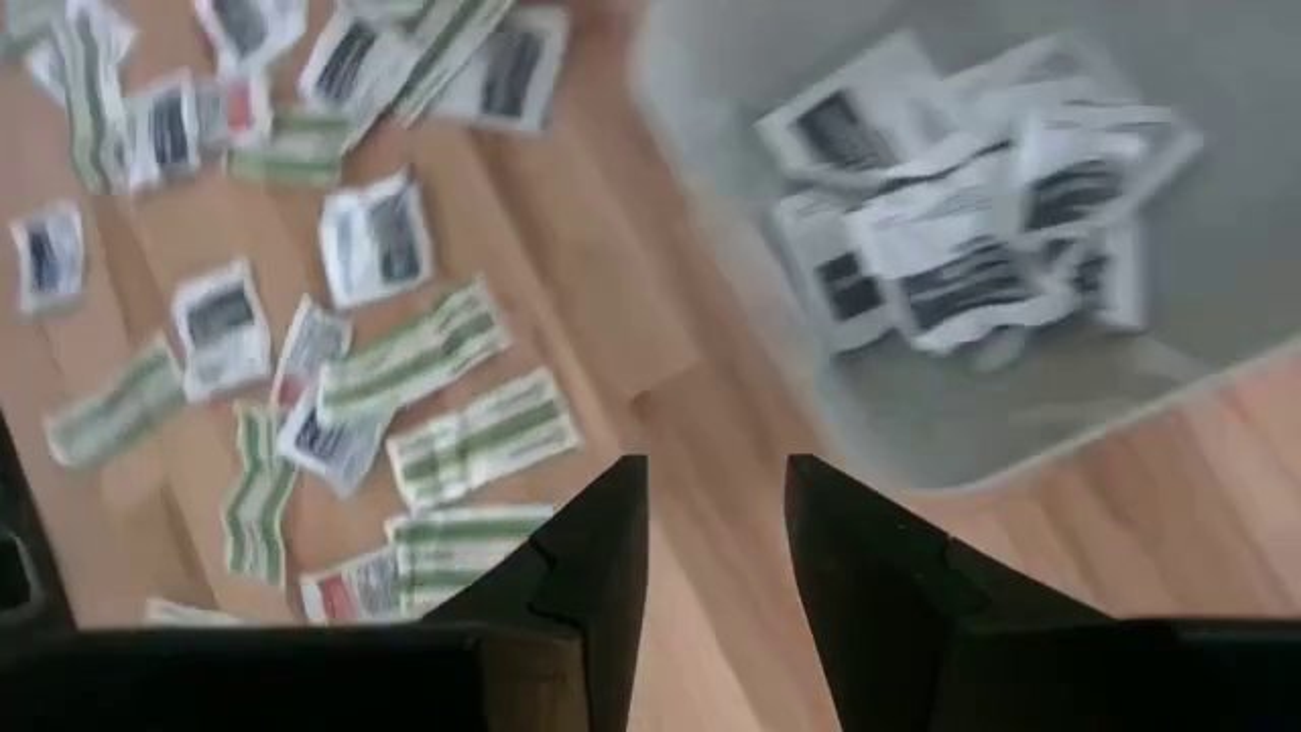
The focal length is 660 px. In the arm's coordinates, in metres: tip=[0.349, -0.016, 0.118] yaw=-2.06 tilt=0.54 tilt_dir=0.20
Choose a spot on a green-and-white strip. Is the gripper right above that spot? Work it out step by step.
Green-and-white strip: pixel (102, 425)
Going straight down, the gripper lands at: (824, 435)
Gap right in the picture ≈ -0.352 m
Gap up in the picture ≈ -0.002 m
Picture right, in the arm's axes = (cos(yaw), sin(yaw)) = (cos(-2.06), sin(-2.06)) = (-0.470, -0.883)
Picture up, in the arm's axes = (-sin(yaw), cos(yaw)) = (0.883, -0.470)
Move = gap right · picture right + gap up · picture up = -0.352 · (-0.470, -0.883) + (-0.002) · (0.883, -0.470) = (0.164, 0.312) m
Target = tip + move = (0.349, -0.016) + (0.164, 0.312) = (0.513, 0.296) m
Length of the move = √(0.164² + 0.312²) = 0.352 m
Lined up (within 0.02 m)? 0.352 ≥ 0.02, so no
